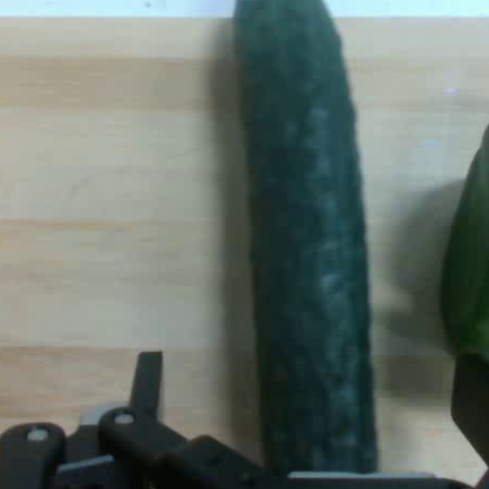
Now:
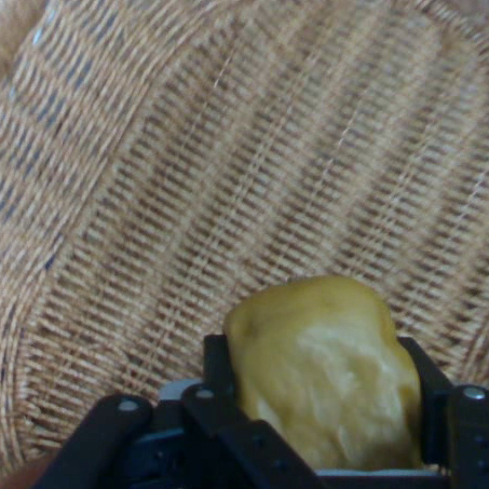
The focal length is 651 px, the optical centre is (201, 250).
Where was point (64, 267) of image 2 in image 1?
out of view
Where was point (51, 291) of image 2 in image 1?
out of view
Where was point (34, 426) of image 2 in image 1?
out of view
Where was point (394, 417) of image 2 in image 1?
out of view
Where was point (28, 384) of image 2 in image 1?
out of view
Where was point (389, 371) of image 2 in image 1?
out of view
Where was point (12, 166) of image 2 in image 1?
out of view
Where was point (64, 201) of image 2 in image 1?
out of view
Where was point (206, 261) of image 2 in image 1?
out of view
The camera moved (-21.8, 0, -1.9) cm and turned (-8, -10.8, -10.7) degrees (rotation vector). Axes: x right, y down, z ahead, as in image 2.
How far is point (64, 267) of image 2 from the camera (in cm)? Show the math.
In image 1: out of view, so can't triangulate
Depth by eye: about 29.7 cm
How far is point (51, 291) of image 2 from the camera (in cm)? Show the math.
In image 1: out of view, so can't triangulate
Depth by eye: about 29.6 cm
